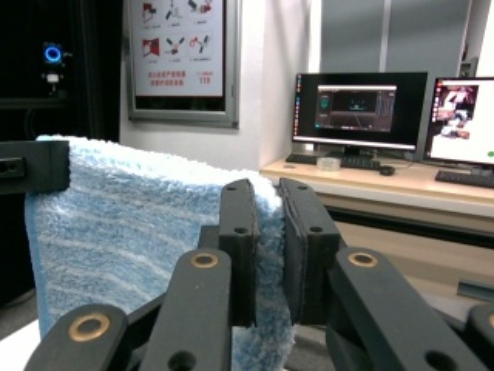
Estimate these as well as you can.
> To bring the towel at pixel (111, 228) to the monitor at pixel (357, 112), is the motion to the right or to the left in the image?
right
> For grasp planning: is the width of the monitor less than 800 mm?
yes
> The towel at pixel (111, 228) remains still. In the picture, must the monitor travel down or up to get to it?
down
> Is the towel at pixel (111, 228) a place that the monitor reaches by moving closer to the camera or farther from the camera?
closer
